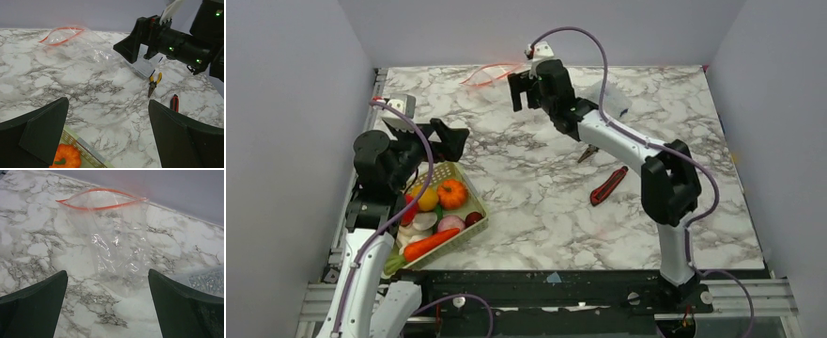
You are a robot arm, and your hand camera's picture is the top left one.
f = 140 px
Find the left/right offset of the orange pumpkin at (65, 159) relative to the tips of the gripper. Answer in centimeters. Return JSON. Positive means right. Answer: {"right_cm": -10.3}
